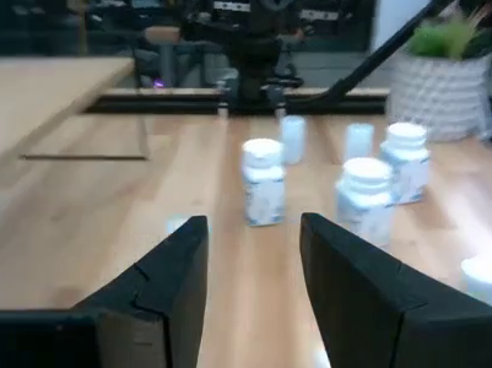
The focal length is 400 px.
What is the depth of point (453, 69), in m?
0.572
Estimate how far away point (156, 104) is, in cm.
78.9
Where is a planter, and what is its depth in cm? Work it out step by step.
Position in the image: (437, 98)
Opposite edges: (439, 59), (439, 140)
Apparent span = 140 − 59 = 81 px
Physical span ≈ 12.5 cm
Distance = focal length × physical span ÷ apparent span = 400 × 12.5 ÷ 81 = 61.7 cm
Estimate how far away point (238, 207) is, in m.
0.462
